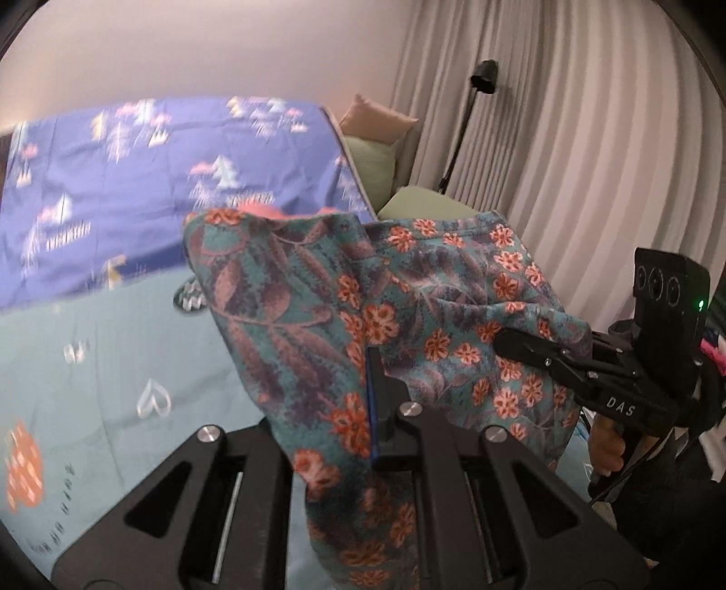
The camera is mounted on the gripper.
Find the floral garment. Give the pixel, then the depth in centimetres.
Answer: [408, 317], 14.3 cm
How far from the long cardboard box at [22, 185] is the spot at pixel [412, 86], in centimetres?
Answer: I don't see a long cardboard box.
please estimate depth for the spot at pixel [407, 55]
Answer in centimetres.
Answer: 122.7 cm from the camera.
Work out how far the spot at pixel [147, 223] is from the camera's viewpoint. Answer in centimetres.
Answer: 58.0 cm, roughly.
